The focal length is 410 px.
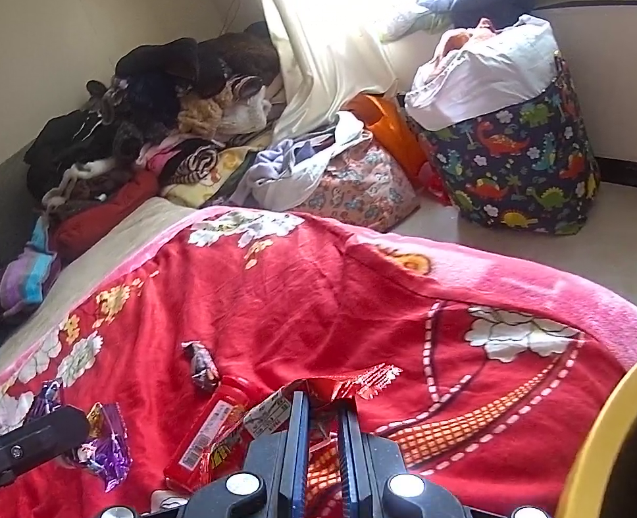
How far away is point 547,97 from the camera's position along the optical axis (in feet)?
2.874

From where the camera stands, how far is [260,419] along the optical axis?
0.439 feet

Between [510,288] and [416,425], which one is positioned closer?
[416,425]

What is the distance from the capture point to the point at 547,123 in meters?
0.902

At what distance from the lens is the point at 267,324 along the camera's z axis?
0.372 metres

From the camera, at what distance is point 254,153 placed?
5.656 feet

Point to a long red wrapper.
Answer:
(359,382)

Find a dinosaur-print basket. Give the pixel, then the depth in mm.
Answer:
(517, 170), 1005 mm

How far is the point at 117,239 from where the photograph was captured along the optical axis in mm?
1221

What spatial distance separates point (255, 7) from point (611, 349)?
87.49 inches

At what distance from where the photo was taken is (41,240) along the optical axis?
1311mm

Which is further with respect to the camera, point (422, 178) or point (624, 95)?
point (422, 178)

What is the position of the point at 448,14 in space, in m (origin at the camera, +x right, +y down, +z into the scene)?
(0.478, -0.938, 1.267)

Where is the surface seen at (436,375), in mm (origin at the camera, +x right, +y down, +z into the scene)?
(80, 77, 254)

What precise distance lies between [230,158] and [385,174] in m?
0.678

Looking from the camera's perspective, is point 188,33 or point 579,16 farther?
point 188,33

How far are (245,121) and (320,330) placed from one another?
154.2 centimetres

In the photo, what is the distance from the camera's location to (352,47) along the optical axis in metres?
1.576

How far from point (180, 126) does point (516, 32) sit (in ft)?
4.398
